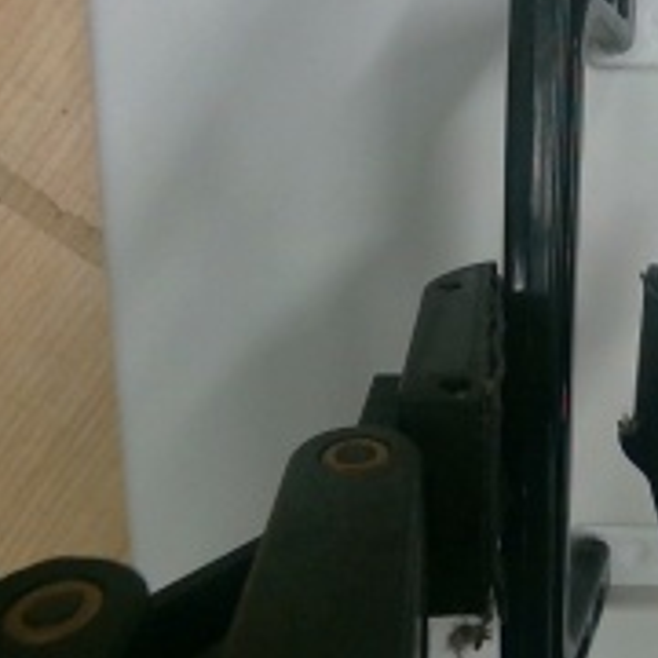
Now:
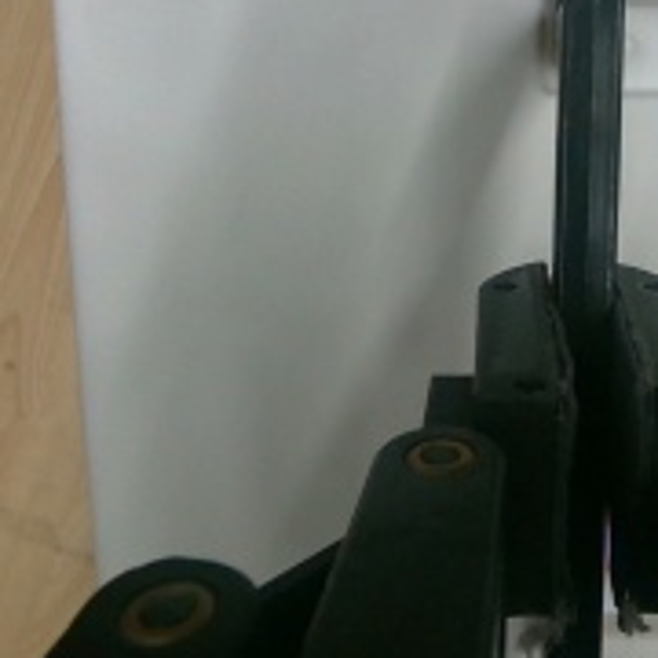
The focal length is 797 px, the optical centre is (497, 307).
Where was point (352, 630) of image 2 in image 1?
on the gripper
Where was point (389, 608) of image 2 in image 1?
on the gripper
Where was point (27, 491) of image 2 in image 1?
out of view
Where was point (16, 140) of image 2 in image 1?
out of view
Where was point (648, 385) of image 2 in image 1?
on the gripper
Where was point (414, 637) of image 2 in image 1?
on the gripper
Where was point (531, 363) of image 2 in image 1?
on the gripper
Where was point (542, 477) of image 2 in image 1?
on the gripper
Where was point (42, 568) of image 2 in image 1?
out of view
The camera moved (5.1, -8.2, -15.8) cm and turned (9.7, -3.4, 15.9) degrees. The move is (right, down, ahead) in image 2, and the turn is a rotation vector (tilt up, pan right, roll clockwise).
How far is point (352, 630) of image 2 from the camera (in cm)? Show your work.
Match in image 1: it moves with the camera, so can't triangulate
Depth ≈ 5.4 cm
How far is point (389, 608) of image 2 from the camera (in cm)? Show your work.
Match in image 1: it moves with the camera, so can't triangulate
Depth ≈ 5.6 cm
